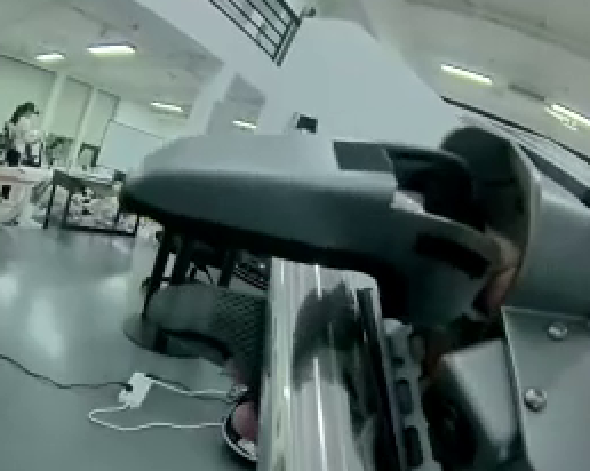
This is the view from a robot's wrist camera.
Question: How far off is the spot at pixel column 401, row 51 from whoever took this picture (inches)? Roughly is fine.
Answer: 320

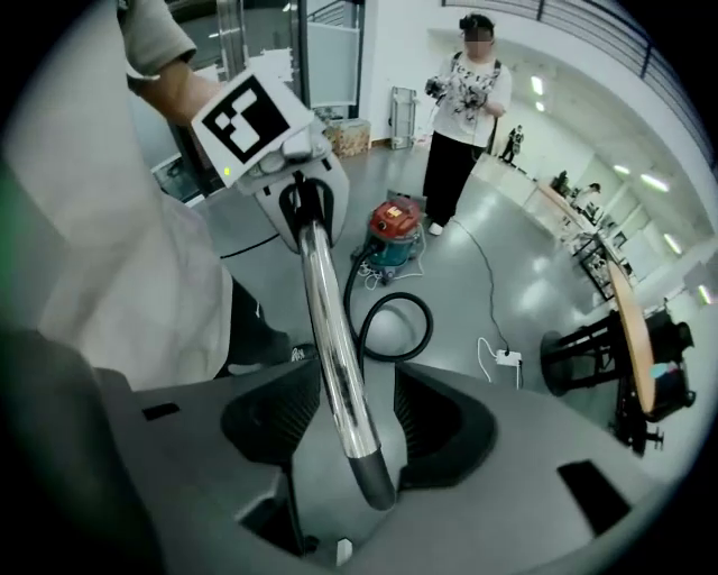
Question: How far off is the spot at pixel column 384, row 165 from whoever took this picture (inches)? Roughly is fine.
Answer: 88

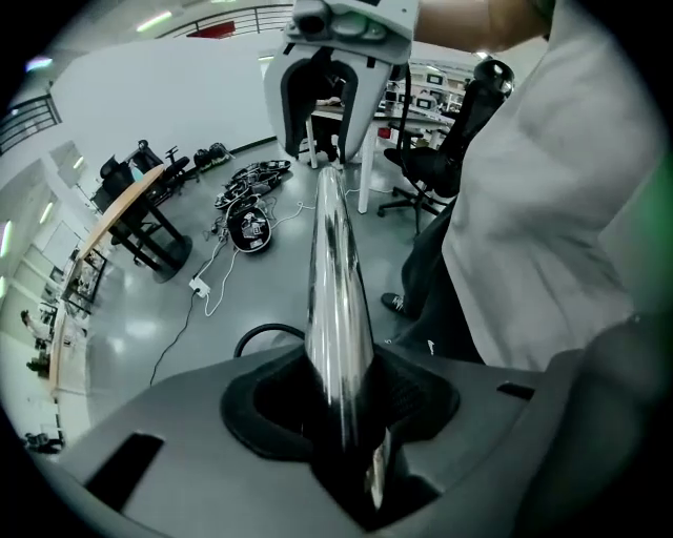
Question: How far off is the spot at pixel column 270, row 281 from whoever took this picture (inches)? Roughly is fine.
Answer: 41

